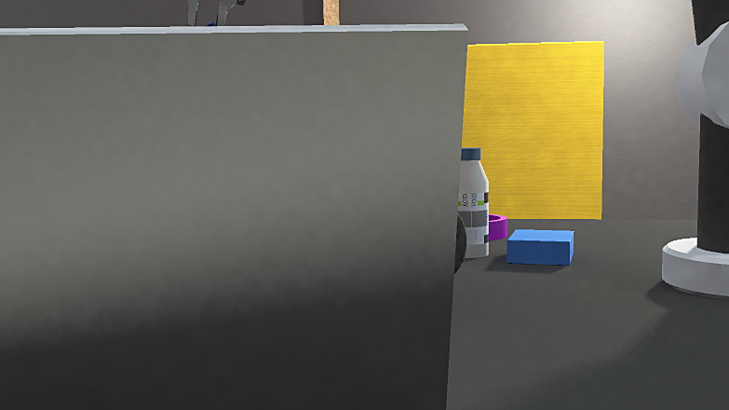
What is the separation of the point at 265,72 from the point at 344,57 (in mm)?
33

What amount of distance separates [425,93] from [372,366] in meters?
0.14

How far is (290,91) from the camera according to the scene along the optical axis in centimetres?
34.5

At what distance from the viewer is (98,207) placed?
361 mm

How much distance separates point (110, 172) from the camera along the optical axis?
0.35 metres

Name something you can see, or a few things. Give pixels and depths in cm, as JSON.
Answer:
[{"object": "box", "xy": [540, 247], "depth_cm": 87.2}, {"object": "bottle", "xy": [474, 202], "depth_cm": 91.4}, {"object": "laptop", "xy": [201, 228], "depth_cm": 36.9}]

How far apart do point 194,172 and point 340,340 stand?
109 mm

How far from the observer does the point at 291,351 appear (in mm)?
400

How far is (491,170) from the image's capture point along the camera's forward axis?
2392 millimetres

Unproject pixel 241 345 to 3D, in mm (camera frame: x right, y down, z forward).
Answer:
(-59, 67, 397)

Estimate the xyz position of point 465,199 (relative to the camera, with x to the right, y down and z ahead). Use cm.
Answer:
(11.1, -0.6, 91.4)

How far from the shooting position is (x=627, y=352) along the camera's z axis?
1.823ft

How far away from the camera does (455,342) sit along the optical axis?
58.7 centimetres

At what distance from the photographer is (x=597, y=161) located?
7.691ft

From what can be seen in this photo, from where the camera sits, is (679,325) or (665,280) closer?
(679,325)

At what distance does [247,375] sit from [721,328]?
383 millimetres

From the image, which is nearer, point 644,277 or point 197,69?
point 197,69

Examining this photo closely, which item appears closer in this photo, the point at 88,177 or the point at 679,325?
the point at 88,177
